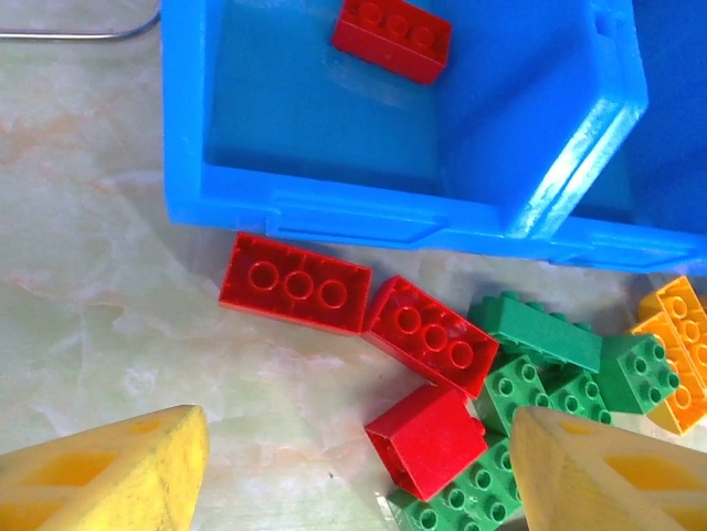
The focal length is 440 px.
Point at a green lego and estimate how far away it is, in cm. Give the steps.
Pixel: (634, 381)
Edges: (636, 335), (636, 413)
Apparent span = 413 - 335 = 78 px
Real span ~ 4.1 cm
Distance = focal length * real span / apparent span = 440 * 4.1 / 78 = 23.1 cm
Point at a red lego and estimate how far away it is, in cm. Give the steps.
Pixel: (281, 281)
Edges: (228, 267), (366, 302)
Apparent span = sqrt((366 - 228)**2 + (302 - 267)**2) = 142 px
Real span ~ 6.4 cm
Distance = focal length * real span / apparent span = 440 * 6.4 / 142 = 19.8 cm
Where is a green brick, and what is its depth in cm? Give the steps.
Pixel: (512, 387)
Edges: (478, 412), (536, 370)
Apparent span = sqrt((536 - 478)**2 + (412 - 370)**2) = 72 px
Real span ~ 3.7 cm
Distance = focal length * real span / apparent span = 440 * 3.7 / 72 = 22.6 cm
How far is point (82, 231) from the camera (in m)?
0.190
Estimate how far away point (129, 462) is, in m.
0.066
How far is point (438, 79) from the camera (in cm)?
26.5
